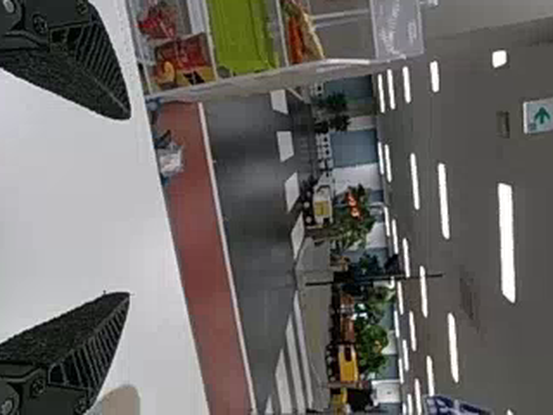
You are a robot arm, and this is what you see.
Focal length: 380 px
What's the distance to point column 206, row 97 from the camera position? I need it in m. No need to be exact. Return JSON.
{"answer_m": 2.6}
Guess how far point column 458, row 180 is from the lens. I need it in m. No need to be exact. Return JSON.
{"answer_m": 5.4}
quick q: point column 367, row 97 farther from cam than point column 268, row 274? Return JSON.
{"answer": true}
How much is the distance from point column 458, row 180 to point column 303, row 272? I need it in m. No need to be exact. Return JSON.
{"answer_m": 3.2}
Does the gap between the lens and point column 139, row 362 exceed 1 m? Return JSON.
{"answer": false}
